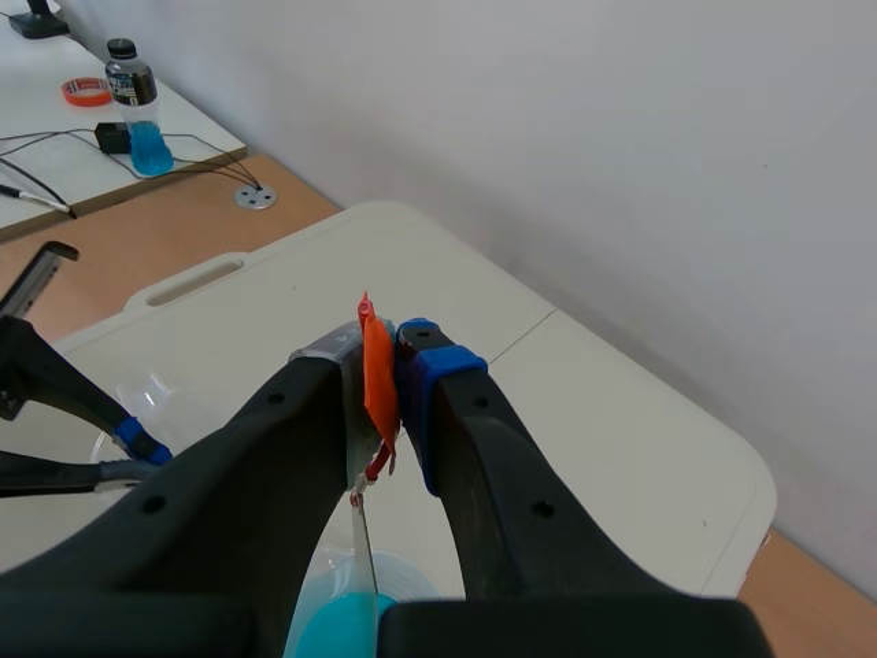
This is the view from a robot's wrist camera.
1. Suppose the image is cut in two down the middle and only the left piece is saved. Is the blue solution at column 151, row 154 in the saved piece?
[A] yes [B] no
[A] yes
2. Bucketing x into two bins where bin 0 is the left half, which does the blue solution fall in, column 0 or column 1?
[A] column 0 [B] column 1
[A] column 0
